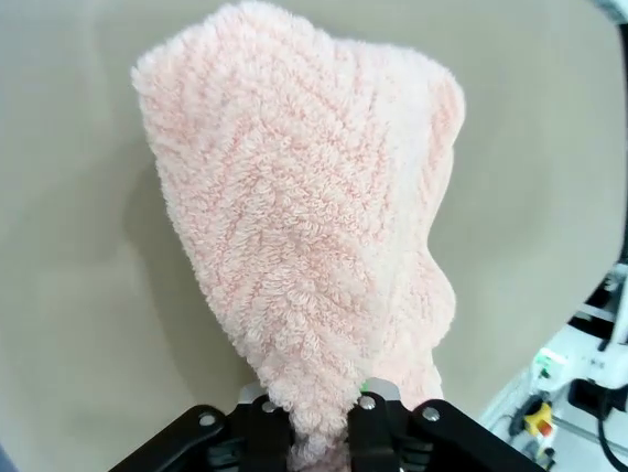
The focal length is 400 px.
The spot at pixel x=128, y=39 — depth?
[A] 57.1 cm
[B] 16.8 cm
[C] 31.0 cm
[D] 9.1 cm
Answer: B
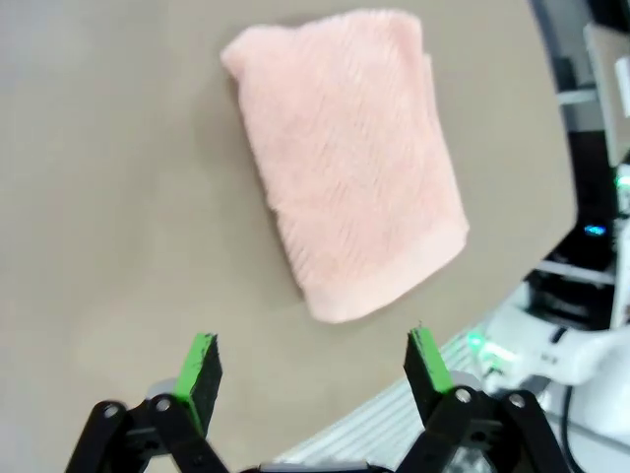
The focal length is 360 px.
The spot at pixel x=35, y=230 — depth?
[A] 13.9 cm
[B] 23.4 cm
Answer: B
